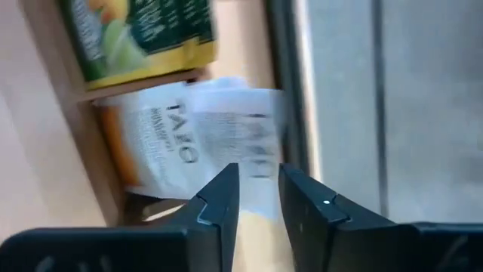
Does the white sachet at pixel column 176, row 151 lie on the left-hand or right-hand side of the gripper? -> Left.
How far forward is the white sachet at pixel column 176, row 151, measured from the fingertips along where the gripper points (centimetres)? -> 2.4 cm.
